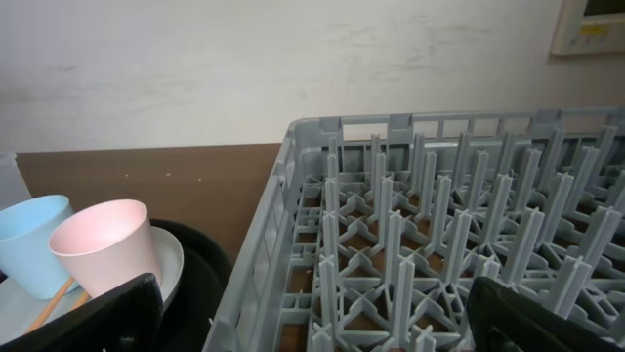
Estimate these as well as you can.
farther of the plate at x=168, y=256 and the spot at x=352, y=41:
The spot at x=352, y=41
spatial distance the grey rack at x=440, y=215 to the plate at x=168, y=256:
289mm
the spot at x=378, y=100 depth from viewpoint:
582mm
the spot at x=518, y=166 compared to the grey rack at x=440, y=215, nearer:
The grey rack at x=440, y=215
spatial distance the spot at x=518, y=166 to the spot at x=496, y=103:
202mm
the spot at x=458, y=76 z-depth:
547mm
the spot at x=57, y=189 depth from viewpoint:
552mm
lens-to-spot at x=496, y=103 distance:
563mm
